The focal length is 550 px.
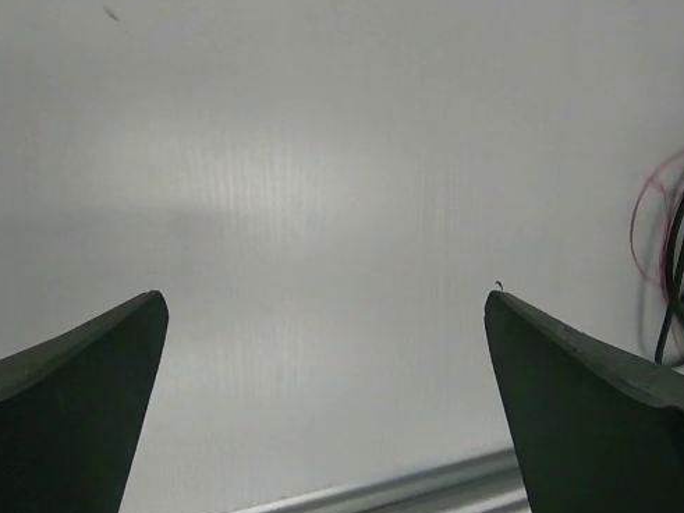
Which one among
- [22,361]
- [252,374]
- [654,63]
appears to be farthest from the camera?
[654,63]

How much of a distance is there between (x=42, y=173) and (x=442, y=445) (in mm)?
302

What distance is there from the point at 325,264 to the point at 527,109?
0.582 feet

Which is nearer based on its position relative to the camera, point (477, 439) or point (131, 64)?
point (131, 64)

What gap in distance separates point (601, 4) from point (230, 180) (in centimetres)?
29.7

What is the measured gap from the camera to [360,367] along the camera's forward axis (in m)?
0.341

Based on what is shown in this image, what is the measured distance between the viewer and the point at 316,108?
0.995 ft

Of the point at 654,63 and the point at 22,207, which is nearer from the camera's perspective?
the point at 22,207

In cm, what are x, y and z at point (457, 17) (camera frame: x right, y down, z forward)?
(7.0, -14.8, 33.4)

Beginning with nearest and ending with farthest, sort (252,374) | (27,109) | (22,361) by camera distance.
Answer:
(22,361), (27,109), (252,374)

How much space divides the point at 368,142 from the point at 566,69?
16.5cm

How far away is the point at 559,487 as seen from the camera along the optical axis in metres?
0.104

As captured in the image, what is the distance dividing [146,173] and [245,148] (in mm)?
53

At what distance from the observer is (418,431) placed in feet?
1.212

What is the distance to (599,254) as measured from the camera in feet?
1.367

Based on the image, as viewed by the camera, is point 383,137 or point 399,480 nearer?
point 383,137

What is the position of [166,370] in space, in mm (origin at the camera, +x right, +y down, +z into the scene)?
(-96, 62, 289)

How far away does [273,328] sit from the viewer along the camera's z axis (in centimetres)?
31.2

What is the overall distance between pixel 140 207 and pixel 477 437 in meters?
0.280

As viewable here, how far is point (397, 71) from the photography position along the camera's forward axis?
1.056 ft

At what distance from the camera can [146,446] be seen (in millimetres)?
291

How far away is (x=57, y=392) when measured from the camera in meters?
0.090

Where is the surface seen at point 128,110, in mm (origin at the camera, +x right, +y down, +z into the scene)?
(-107, -72, 262)
